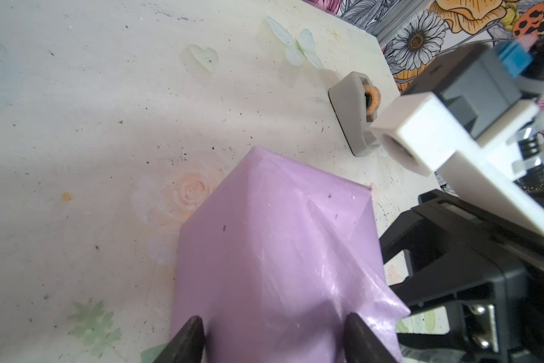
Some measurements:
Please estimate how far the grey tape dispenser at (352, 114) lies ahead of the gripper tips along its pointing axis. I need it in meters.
Close to 0.318 meters.
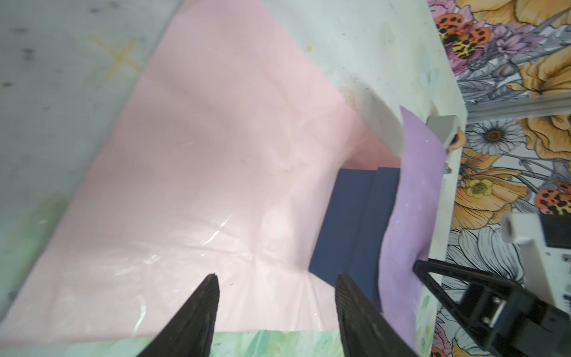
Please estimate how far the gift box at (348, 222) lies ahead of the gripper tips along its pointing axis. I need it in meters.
Close to 0.106 meters.
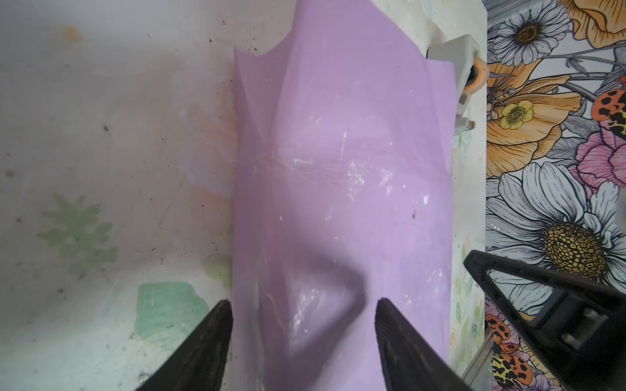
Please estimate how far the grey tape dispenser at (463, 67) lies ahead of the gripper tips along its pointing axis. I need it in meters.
Close to 0.250 meters.
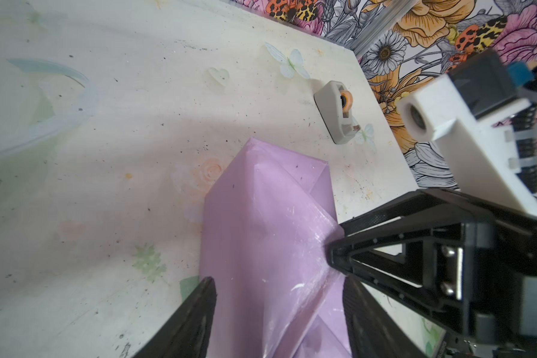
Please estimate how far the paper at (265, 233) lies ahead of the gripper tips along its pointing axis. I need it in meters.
Close to 0.034 meters.
